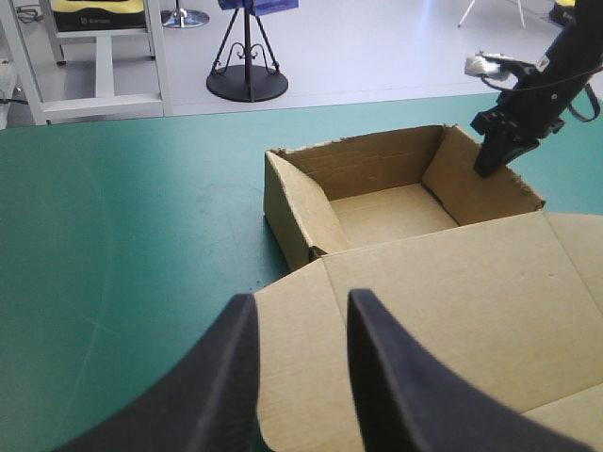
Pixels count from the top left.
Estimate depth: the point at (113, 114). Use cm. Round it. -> I'd say 201 cm.
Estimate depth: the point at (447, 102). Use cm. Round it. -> I'd say 92 cm.
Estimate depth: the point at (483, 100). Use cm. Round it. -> I'd say 93 cm.
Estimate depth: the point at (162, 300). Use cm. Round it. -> I'd say 52 cm.
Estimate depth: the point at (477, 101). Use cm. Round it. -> I'd say 92 cm.
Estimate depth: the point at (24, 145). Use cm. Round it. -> I'd say 74 cm.
